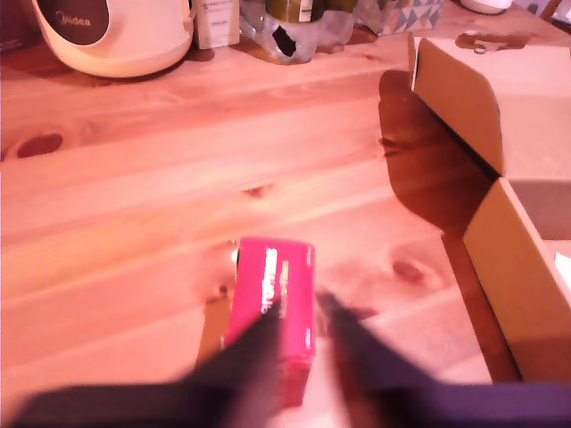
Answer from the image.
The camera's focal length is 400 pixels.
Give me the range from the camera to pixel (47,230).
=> around 29.0 cm
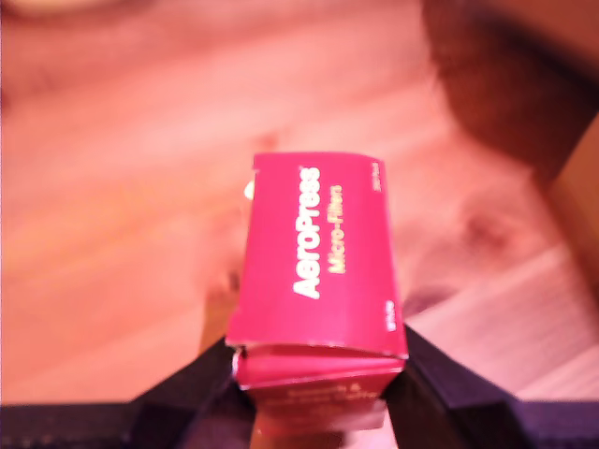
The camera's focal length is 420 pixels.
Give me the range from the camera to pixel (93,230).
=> around 21.9 cm
